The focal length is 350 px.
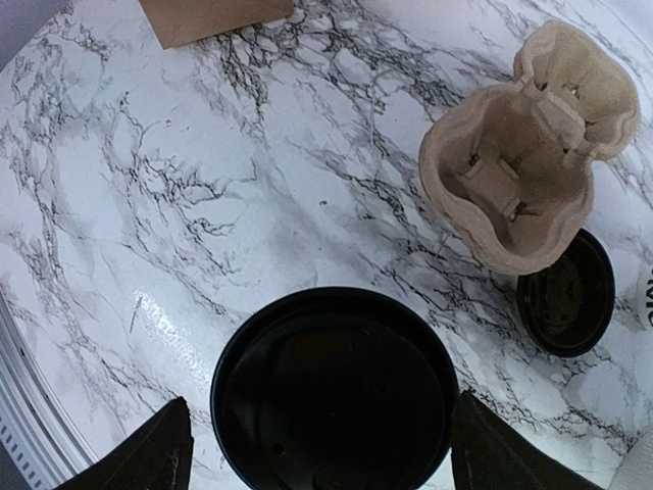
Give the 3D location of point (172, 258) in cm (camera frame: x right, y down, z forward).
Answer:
(-10.4, 1.2, 23.7)

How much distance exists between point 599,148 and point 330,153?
0.19 m

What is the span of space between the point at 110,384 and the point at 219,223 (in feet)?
0.51

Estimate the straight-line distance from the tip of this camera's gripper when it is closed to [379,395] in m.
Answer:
0.02

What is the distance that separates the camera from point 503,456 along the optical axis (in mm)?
61

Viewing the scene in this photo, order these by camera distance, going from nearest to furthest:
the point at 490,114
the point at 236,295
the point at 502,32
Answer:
the point at 490,114, the point at 236,295, the point at 502,32

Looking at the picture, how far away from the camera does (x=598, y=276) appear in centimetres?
20.0

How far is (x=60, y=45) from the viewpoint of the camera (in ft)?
0.96

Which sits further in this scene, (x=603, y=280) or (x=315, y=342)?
(x=603, y=280)

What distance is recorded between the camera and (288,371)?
3.71 inches

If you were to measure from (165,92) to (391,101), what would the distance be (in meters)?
0.19

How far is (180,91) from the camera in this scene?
0.858 feet

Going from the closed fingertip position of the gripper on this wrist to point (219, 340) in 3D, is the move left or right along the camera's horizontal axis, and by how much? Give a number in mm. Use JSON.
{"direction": "left", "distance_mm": 67}

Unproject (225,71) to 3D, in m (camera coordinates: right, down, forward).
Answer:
(-0.076, -0.140, 0.261)

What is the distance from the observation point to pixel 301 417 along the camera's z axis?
0.300 ft

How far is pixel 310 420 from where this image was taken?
0.299 feet

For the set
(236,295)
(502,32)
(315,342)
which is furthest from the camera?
(502,32)

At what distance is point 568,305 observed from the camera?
0.690 feet

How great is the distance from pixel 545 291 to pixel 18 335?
0.44 meters

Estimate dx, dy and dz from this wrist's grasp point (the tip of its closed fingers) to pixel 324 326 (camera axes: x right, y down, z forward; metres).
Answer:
(0.001, -0.028, 0.003)

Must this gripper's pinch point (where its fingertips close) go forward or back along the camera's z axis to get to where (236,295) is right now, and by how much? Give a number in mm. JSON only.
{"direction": "forward", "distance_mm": 137}

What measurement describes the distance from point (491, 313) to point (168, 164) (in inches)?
10.18

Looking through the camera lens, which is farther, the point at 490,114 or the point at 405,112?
the point at 405,112

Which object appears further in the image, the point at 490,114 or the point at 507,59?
the point at 507,59

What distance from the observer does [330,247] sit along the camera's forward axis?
23.1 centimetres

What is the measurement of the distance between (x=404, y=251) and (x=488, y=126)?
0.10 m

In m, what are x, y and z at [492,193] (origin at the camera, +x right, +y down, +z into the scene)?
(0.117, -0.033, 0.216)
